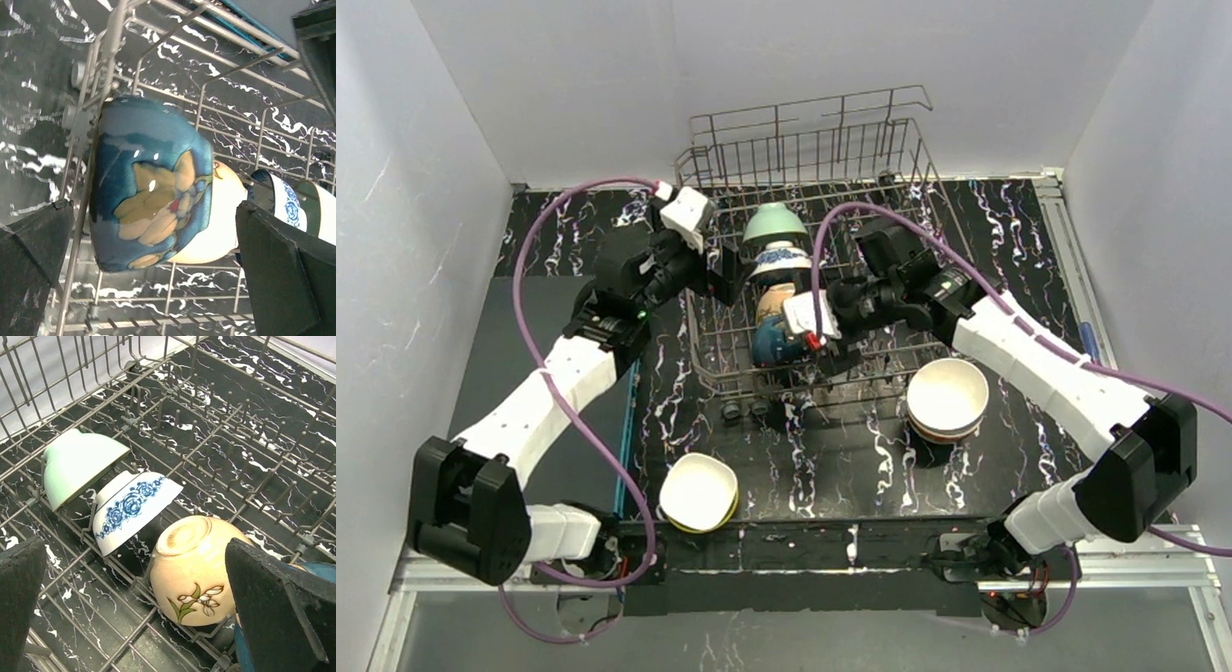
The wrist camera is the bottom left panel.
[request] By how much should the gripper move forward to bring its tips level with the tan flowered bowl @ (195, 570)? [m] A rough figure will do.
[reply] 0.04 m
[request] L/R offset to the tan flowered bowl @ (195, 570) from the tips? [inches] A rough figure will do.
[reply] Right: 2 in
